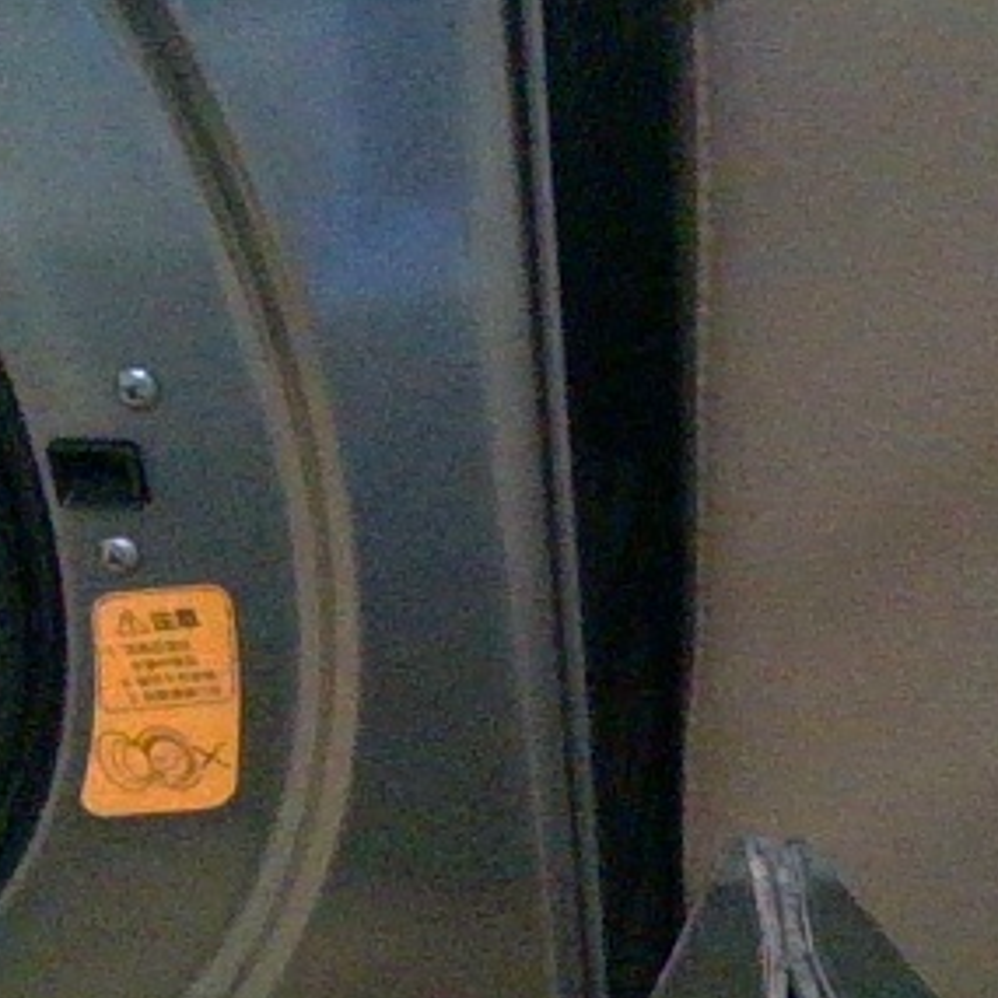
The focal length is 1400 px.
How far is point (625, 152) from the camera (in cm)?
26.4
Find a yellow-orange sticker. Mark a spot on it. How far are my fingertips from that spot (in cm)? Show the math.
Where the fingertips would meet: at (727, 872), depth ≈ 10.0 cm
Yellow-orange sticker: at (169, 649), depth ≈ 29.4 cm
Forward = object depth − fingertip depth = 29.4 − 10.0 = 19.4 cm
Right of the fingertips ≈ -10.2 cm
Down from the fingertips ≈ -0.3 cm
Distance = √(forward² + right² + down²) = √(19.4² + (-10.2)² + (-0.3)²) = 21.9 cm
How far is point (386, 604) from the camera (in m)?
0.284
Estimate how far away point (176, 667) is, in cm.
29.6
